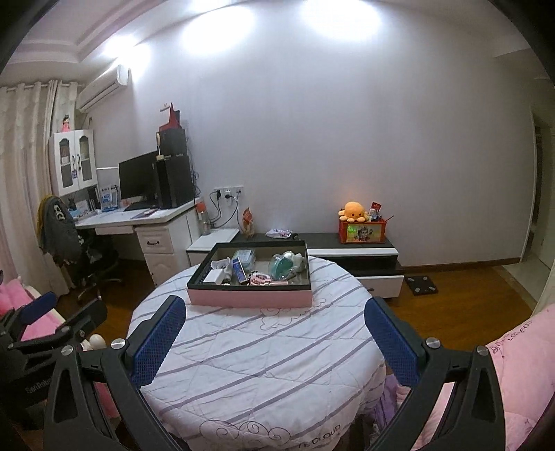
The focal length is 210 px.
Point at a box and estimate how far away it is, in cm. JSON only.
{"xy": [293, 295], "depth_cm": 43.3}
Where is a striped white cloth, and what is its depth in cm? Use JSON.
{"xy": [269, 379], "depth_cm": 28.0}
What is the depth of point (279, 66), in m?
1.231
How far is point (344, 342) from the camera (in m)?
0.335
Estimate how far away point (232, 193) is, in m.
1.651
